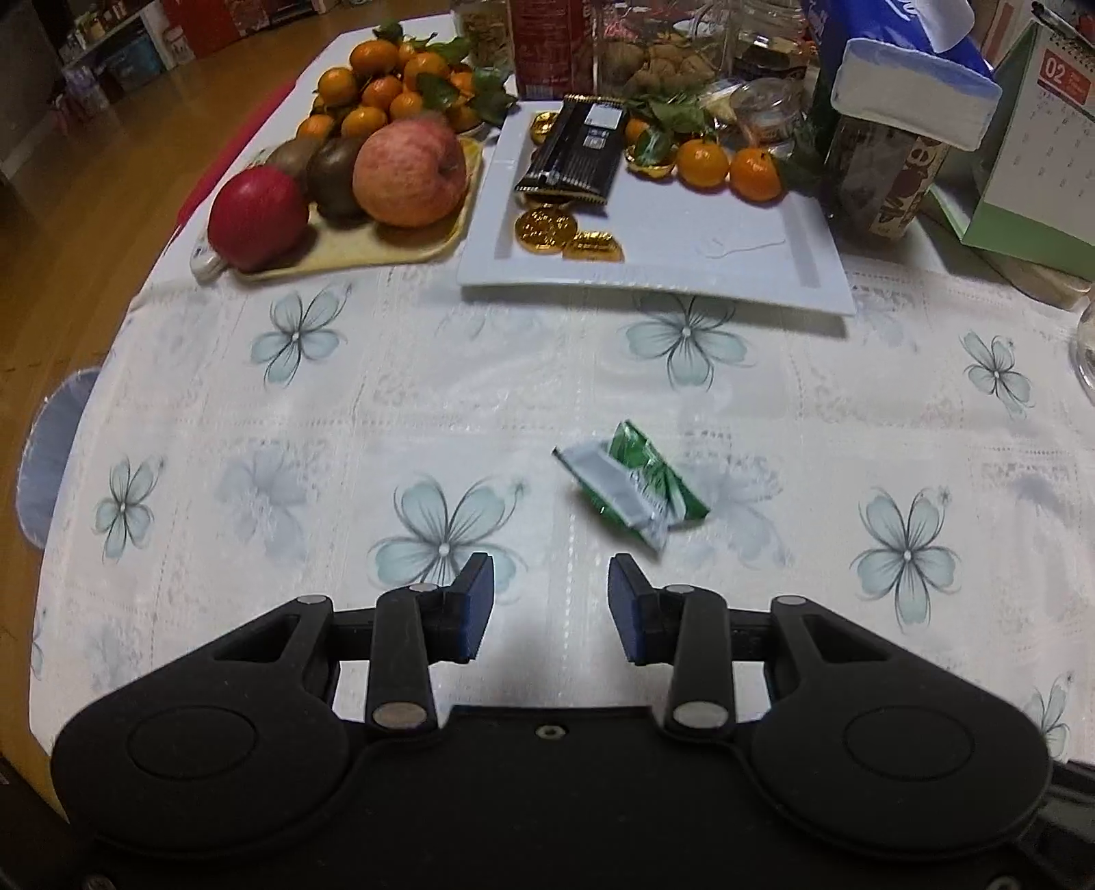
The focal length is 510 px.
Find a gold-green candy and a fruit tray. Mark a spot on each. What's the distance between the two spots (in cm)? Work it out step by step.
Gold-green candy: pixel (541, 230), depth: about 31.2 cm
Fruit tray: pixel (682, 239), depth: about 31.3 cm
Difference across the image: about 9.4 cm
Depth difference = 31.3 - 31.2 = 0.1 cm
Straight-line distance = sqrt(difference across the image^2 + depth difference^2) = sqrt(9.4^2 + 0.1^2) = 9.4 cm
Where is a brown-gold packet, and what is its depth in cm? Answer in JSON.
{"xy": [575, 161], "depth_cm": 31.9}
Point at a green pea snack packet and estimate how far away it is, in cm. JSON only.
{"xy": [625, 477], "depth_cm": 21.6}
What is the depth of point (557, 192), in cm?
31.3
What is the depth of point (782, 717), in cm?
5.6
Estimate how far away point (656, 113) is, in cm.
31.2
